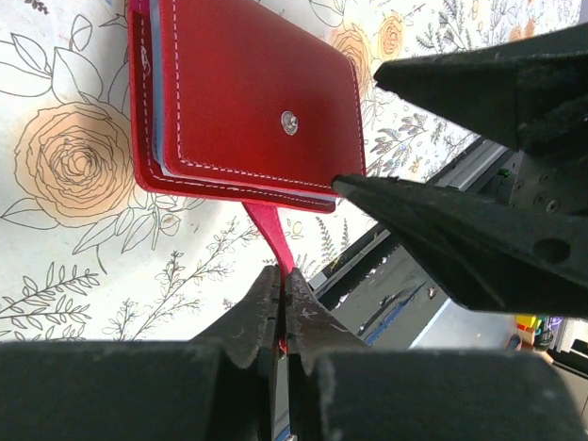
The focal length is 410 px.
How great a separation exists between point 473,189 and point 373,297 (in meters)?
0.16

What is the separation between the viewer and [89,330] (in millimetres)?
148

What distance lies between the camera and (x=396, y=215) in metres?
0.15

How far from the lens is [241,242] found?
193 millimetres

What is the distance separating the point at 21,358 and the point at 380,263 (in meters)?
0.28

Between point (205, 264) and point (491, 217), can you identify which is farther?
point (205, 264)

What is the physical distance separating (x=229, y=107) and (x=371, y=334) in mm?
242

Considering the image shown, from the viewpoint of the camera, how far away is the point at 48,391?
31 mm

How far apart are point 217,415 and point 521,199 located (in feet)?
0.57

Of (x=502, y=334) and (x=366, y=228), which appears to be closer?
(x=366, y=228)

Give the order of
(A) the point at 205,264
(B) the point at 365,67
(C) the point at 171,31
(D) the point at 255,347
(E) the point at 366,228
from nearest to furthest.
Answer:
1. (D) the point at 255,347
2. (C) the point at 171,31
3. (A) the point at 205,264
4. (B) the point at 365,67
5. (E) the point at 366,228

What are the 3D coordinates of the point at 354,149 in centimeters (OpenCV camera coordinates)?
(2.7, -3.2, 18.2)

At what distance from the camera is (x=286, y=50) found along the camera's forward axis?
15.2cm

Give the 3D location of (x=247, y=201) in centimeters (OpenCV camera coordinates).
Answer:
(-1.6, -0.7, 14.3)

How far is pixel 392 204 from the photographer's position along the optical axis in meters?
0.14

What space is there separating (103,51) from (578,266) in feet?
0.49

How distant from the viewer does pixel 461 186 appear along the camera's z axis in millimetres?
370

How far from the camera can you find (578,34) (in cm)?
13.5

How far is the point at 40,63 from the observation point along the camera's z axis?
0.12 meters

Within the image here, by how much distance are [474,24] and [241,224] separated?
257mm

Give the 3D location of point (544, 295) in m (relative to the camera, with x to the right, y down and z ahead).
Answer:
(0.081, 0.024, 0.131)

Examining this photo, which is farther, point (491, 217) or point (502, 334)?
point (502, 334)

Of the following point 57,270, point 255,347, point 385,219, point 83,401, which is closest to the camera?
point 83,401
